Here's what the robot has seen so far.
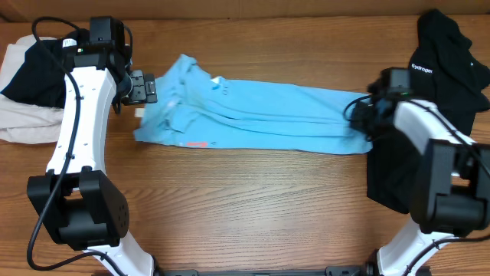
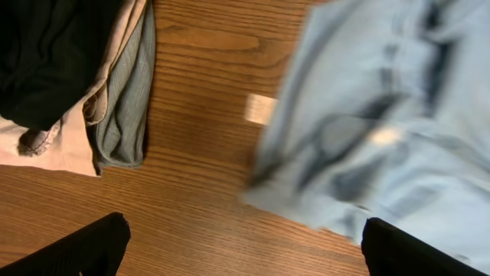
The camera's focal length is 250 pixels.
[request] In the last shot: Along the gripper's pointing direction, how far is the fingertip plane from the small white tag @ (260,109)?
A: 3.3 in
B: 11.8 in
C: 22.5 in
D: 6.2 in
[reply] D: 6.2 in
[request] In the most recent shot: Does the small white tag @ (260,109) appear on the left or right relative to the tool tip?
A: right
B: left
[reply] A: right
